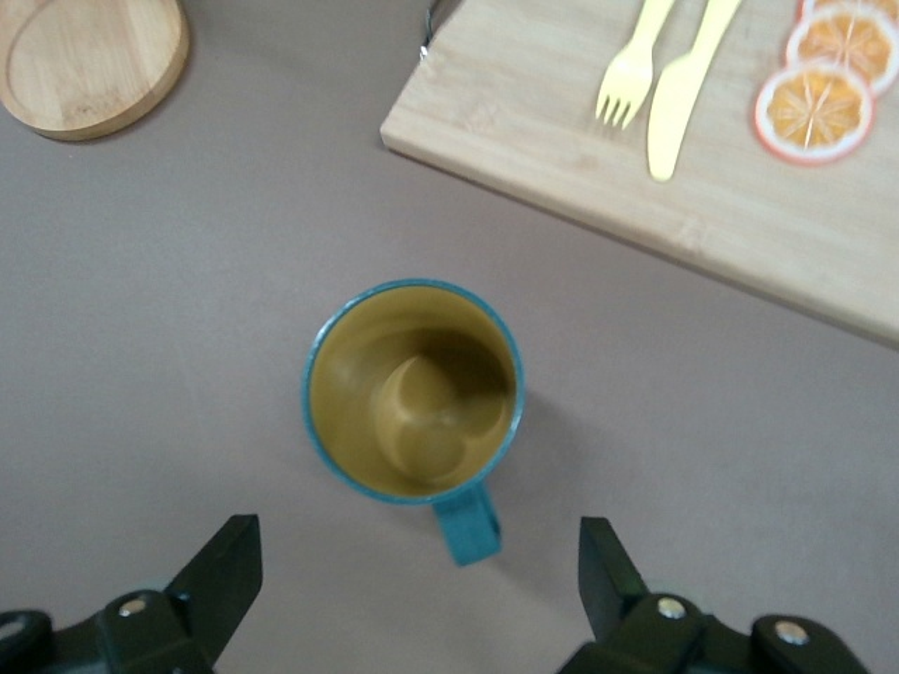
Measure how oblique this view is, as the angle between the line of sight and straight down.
17 degrees
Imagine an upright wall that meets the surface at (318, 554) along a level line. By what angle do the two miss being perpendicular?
0 degrees
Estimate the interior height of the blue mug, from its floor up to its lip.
96 millimeters
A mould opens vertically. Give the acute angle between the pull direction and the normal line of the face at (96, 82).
1 degree
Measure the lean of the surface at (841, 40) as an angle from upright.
87 degrees
